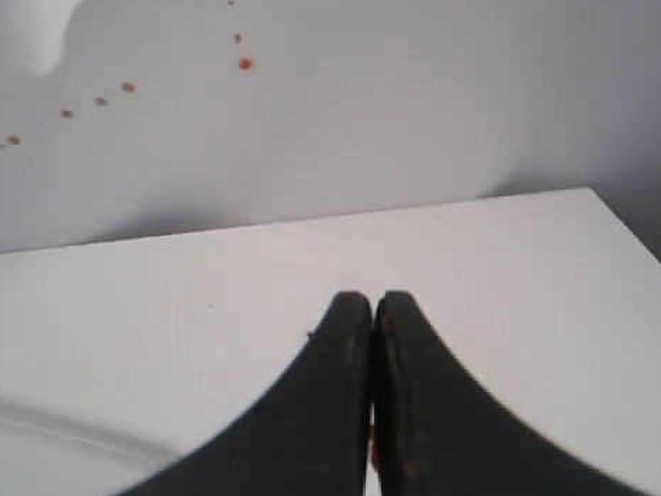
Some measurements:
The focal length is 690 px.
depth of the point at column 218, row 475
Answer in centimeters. 6.5 centimeters or so.
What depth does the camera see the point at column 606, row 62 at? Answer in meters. 0.527 meters, roughly.
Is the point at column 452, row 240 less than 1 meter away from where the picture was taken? yes
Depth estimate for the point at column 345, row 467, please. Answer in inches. I'd say 2.6 inches.
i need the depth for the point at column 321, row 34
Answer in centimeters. Roughly 47.2 centimeters.
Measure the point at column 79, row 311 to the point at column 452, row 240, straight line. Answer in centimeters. 28.0 centimeters
